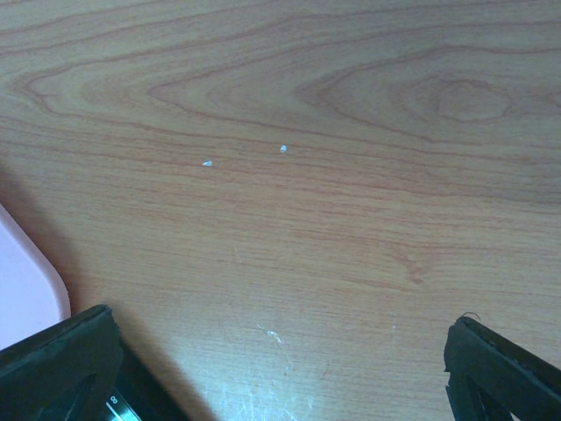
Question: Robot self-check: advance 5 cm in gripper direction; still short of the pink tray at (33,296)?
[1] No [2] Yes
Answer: 2

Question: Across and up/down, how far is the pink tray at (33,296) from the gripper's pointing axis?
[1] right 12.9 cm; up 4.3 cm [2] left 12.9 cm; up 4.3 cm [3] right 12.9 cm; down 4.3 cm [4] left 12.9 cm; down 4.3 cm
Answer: 4

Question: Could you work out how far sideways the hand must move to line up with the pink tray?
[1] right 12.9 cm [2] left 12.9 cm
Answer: 2

